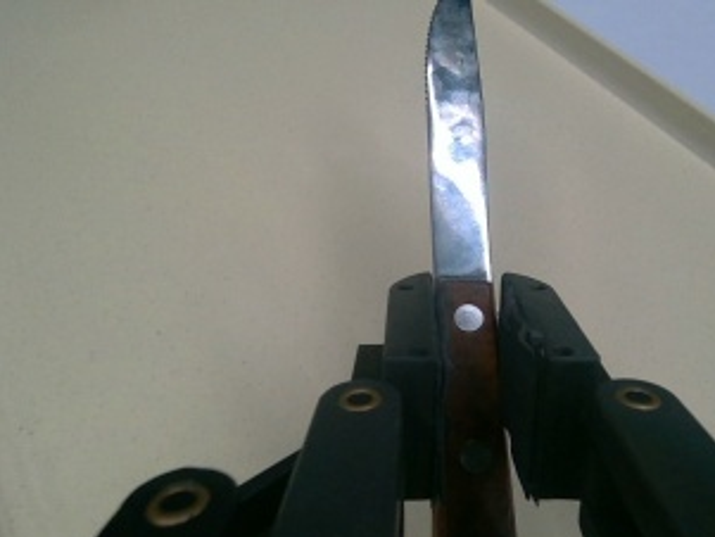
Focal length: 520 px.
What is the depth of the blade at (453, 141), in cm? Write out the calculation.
Physical span ≈ 1.1 cm
Opposite edges: (430, 142), (482, 140)
Apparent span = √((482 − 430)² + (142 − 140)²) = 52 px
Distance from the camera = focal length × physical span ÷ apparent span = 520 × 1.1 ÷ 52 = 11.0 cm
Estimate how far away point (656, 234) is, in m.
0.182
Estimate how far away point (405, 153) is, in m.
0.195
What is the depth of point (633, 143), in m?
0.206
